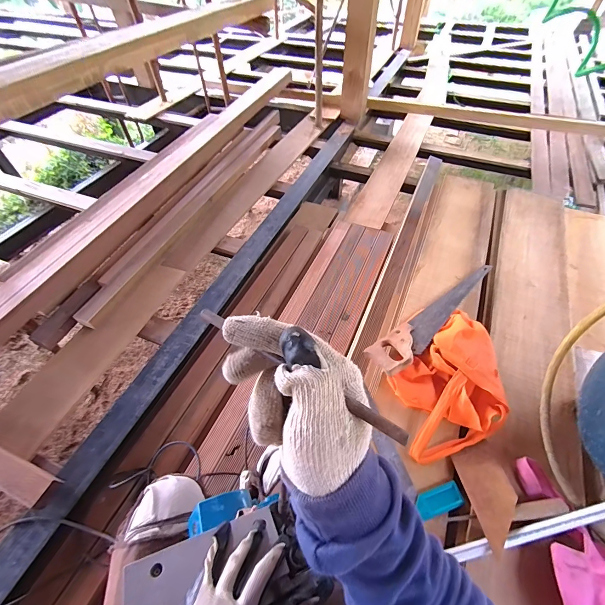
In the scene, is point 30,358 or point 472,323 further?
point 30,358

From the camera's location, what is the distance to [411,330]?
782mm

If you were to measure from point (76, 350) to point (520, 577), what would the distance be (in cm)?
124.0

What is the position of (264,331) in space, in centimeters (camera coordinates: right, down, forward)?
(-2.7, 2.1, 22.5)

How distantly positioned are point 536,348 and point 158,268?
1256 millimetres

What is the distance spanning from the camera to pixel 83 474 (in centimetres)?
83.7

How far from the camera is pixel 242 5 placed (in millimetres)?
1746

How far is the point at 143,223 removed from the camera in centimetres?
142.5

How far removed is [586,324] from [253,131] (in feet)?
6.72

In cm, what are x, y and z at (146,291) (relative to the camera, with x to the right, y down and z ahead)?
(-57.3, -3.9, 117.9)

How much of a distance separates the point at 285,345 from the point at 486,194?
50.57 inches

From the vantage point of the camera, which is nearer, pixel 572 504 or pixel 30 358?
pixel 572 504

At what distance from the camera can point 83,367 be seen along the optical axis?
1.00 meters

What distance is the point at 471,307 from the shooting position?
88.0 cm

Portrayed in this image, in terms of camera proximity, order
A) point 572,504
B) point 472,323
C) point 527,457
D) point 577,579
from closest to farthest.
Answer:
1. point 577,579
2. point 572,504
3. point 527,457
4. point 472,323

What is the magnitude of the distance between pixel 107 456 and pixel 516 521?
96.6 centimetres

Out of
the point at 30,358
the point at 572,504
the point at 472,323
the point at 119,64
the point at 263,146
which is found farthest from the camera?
the point at 30,358

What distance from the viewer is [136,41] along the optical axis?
115.6cm

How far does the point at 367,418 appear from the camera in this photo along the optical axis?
200 mm

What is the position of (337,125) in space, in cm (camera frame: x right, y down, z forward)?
(23.7, -117.8, 216.2)

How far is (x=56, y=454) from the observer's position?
1785 mm

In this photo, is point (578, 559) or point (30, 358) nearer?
point (578, 559)

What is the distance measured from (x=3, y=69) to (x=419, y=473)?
1480 mm
